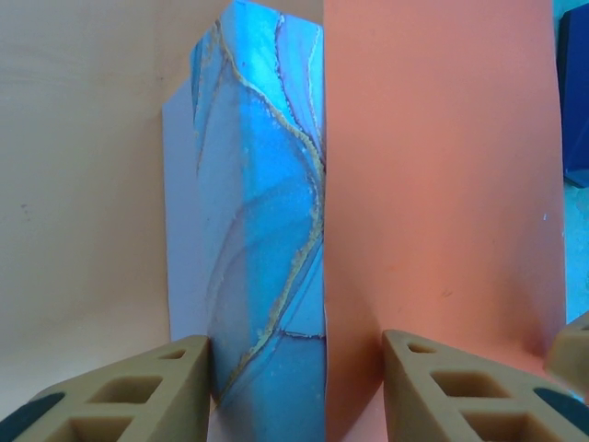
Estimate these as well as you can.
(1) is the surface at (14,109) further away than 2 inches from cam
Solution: Yep
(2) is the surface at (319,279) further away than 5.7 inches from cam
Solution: Nope
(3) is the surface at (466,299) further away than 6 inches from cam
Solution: Nope
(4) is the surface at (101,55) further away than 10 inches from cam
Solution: Nope
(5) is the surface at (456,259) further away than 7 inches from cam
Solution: Nope
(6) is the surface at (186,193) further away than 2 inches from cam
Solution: Yep
